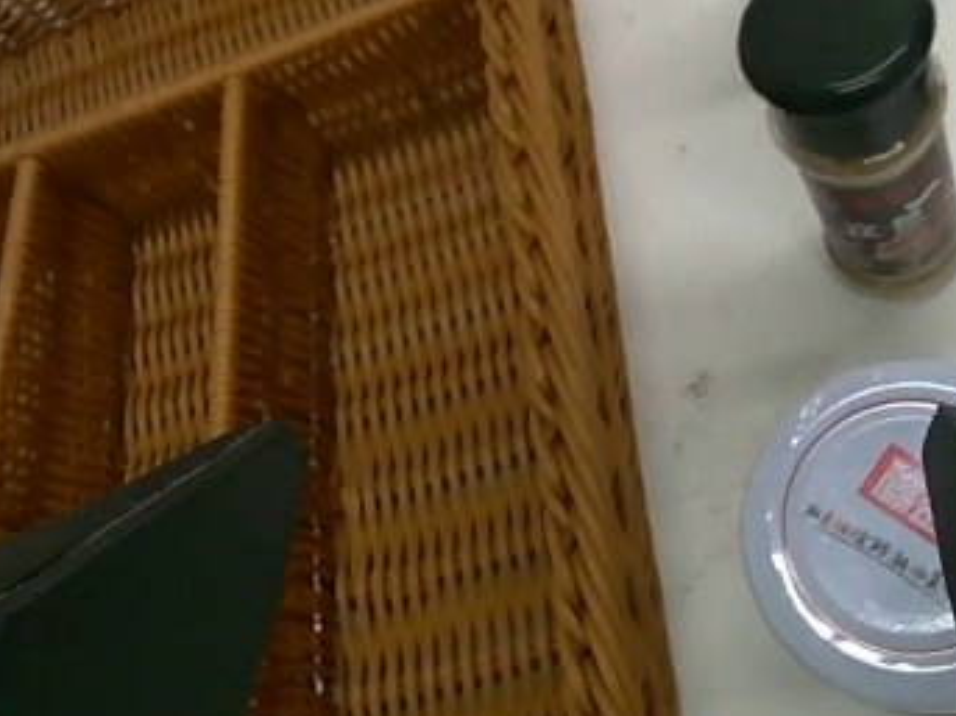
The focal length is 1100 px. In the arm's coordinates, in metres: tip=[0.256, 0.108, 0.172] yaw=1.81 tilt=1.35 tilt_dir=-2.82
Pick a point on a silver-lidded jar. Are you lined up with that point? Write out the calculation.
Silver-lidded jar: pixel (901, 525)
Going straight down, the gripper lands at: (742, 544)
Offset right in the picture ≈ 0.029 m
Offset up in the picture ≈ 0.000 m
Picture right, in the arm's axes = (cos(yaw), sin(yaw)) = (cos(1.81), sin(1.81)) = (-0.237, 0.972)
Picture up, in the arm's axes = (-sin(yaw), cos(yaw)) = (-0.972, -0.237)
Move = offset right * picture right + offset up * picture up = 0.029 * (-0.237, 0.972) + 0.000 * (-0.972, -0.237) = (-0.007, 0.028) m
Target = tip + move = (0.256, 0.108) + (-0.007, 0.028) = (0.249, 0.136) m
Length of the move = sqrt((-0.007)^2 + 0.028^2) = 0.029 m
Lined up (within 0.02 m)? 0.029 >= 0.02, so no
